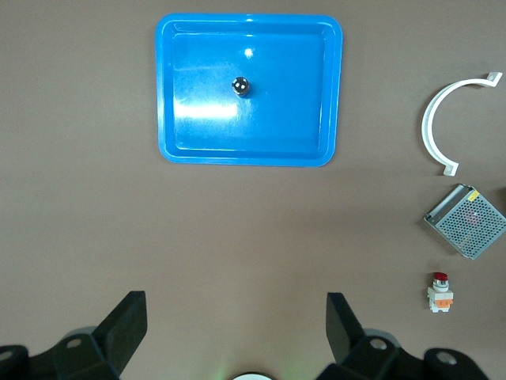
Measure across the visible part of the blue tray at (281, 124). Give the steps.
Actual size ≈ 33.1 cm
Opposite edges: (157, 87), (337, 91)
Size in the image = √((337 − 157)² + (91 − 87)²) = 180 px
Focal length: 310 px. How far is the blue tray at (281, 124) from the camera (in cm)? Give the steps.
Depth = focal length × actual size ÷ size in the image = 310 × 33.1 ÷ 180 = 57.0 cm
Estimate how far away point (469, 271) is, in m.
0.645
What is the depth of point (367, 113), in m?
0.587
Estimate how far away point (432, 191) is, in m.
0.613
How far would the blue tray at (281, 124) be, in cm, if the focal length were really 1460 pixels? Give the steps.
Depth = focal length × actual size ÷ size in the image = 1460 × 33.1 ÷ 180 = 268.5 cm
